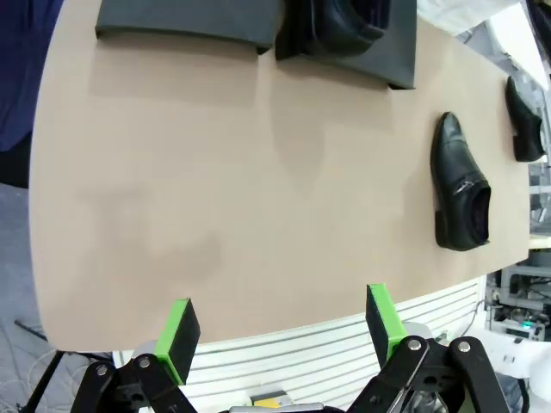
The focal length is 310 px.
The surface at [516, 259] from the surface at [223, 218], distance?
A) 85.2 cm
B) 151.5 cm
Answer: A)
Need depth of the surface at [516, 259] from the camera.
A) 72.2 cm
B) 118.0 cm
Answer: A)
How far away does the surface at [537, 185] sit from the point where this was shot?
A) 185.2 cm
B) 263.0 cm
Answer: A)
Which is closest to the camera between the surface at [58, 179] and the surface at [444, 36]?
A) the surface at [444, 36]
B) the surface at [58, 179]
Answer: B)
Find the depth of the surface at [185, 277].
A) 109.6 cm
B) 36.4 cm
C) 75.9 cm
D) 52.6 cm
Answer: B)
